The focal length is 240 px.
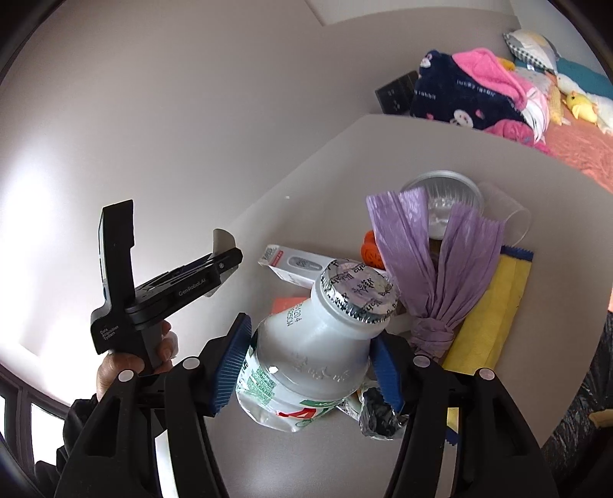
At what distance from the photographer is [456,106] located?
326 mm

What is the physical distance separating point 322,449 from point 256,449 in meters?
0.067

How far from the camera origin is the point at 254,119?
33.0 centimetres

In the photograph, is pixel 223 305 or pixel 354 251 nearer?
pixel 354 251

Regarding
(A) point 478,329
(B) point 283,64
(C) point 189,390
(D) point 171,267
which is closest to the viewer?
(C) point 189,390

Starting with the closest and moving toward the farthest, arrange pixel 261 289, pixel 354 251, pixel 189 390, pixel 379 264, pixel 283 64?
pixel 189 390, pixel 379 264, pixel 354 251, pixel 261 289, pixel 283 64

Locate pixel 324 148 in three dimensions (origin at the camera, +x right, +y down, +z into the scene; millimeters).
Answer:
(33, -206, 408)

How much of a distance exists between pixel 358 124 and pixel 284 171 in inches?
7.14

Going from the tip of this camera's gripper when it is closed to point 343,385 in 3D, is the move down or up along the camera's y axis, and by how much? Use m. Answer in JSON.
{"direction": "down", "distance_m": 0.017}

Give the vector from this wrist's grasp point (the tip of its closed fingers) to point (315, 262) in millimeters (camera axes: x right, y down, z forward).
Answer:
(6, -32, 90)

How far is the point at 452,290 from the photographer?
139 mm

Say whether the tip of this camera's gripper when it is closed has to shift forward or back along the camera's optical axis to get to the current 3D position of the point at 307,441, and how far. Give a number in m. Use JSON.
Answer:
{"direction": "forward", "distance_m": 0.019}

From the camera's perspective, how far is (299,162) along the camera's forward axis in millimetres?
410

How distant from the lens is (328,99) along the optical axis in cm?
36.8

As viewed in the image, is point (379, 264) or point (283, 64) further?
point (283, 64)

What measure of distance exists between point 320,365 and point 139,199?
369mm

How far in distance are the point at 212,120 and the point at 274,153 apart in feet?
0.407

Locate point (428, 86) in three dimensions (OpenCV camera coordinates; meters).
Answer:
(0.262, -0.370, 0.355)

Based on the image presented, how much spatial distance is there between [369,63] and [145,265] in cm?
59.9

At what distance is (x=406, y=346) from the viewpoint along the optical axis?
0.282 ft

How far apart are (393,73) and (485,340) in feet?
1.843

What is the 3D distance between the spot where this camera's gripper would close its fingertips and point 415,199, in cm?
11.5

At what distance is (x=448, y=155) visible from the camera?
0.247 meters

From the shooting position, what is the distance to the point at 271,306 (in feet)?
0.822

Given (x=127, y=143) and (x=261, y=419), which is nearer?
(x=261, y=419)

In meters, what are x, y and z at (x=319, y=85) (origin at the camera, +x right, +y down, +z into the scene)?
(0.022, -0.315, 0.345)

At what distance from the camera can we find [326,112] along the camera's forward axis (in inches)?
15.01
